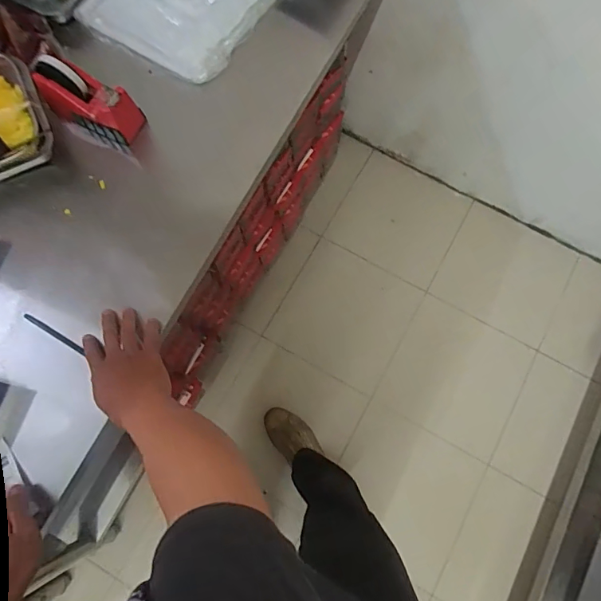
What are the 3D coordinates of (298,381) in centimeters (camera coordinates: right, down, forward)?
(-0.7, 26.8, 154.5)

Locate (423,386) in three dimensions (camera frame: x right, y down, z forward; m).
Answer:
(0.400, 0.278, 1.513)

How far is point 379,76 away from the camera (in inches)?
54.89

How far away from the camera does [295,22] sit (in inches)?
37.07

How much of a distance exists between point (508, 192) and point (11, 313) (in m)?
1.418

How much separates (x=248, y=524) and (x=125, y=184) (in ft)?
2.432

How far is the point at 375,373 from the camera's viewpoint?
153.9 cm

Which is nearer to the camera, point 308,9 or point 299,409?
point 308,9

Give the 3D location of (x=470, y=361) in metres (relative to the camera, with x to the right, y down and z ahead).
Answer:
(0.541, 0.194, 1.481)

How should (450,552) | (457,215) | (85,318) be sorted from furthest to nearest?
(457,215)
(450,552)
(85,318)

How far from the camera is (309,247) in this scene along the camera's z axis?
1.586 meters

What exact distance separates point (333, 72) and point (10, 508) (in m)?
1.034

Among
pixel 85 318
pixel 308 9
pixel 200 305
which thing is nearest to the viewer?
pixel 85 318

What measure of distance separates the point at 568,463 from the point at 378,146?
46.22 inches

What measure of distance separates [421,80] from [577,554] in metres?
1.379

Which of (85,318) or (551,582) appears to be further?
(551,582)

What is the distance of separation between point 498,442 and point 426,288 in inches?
20.79

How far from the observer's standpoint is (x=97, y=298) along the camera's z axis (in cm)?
72.3

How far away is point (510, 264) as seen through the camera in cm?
149.5

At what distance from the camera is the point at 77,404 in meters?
0.757

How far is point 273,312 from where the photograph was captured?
153.6cm

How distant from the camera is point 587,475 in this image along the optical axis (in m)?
1.304

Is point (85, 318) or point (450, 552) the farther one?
point (450, 552)
